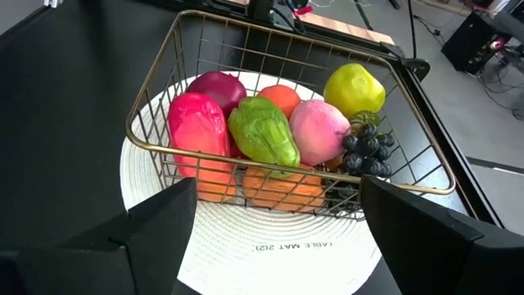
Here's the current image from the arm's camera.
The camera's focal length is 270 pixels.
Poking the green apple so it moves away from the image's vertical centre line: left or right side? left
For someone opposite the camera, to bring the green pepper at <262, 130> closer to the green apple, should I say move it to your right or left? left
